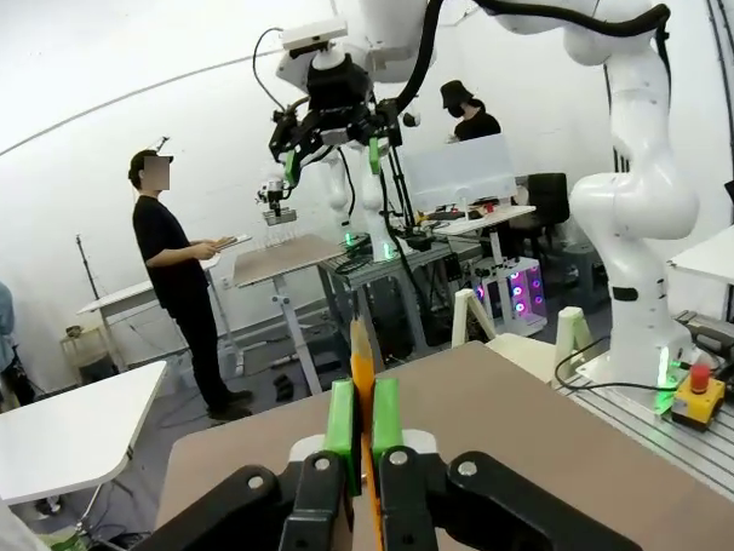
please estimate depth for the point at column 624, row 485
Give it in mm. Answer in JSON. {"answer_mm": 377}
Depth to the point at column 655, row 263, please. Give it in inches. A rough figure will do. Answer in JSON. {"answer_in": 25}
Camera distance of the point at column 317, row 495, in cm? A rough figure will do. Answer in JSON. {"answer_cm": 10}
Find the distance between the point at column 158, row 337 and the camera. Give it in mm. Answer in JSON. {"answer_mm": 3756}
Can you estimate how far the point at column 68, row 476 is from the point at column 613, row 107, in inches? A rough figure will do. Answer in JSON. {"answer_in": 47}
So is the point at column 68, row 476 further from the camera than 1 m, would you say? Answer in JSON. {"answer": false}
